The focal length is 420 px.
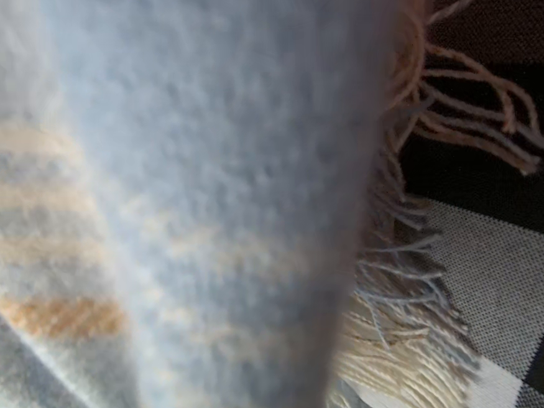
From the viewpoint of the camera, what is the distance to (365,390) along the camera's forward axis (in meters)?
0.330

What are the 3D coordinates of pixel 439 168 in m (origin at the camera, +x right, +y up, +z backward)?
(0.100, 0.019, -0.271)

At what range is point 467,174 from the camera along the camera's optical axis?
0.256 metres

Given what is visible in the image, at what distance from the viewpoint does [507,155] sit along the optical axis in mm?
238

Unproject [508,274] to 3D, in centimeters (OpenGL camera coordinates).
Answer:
(12.5, -3.6, -23.6)

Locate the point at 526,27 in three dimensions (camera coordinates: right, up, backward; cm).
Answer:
(12.5, 8.1, -23.1)

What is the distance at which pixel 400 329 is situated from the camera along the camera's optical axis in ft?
0.970

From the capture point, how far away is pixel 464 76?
254 mm

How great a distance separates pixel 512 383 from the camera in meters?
0.234

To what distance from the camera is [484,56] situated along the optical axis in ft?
0.813

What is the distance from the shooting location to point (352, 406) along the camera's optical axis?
34.6 centimetres

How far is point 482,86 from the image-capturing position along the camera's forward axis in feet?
0.816
